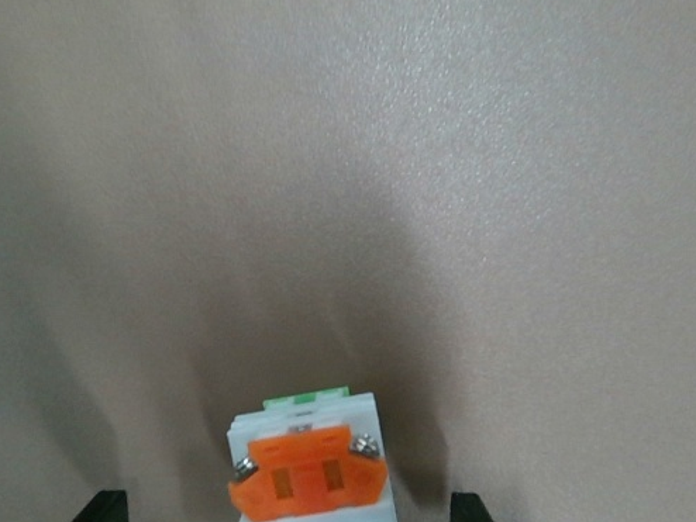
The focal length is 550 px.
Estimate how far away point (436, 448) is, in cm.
15.0
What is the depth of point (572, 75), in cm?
13.3
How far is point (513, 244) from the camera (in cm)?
14.0
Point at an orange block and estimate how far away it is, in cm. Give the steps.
Location: (310, 474)
Edges: (230, 484), (384, 461)
Apparent size = sqrt((384 - 230)^2 + (484 - 461)^2) = 156 px
Actual size: about 3.6 cm
Distance = focal length * actual size / apparent size = 550 * 3.6 / 156 = 12.7 cm
